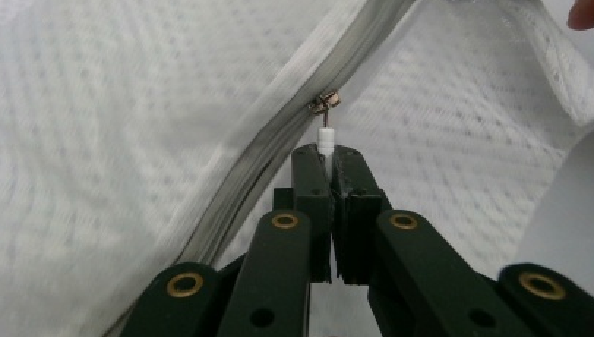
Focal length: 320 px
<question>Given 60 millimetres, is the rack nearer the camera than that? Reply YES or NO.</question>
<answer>No rack in this image.</answer>
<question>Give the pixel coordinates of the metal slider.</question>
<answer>x=324, y=103</answer>
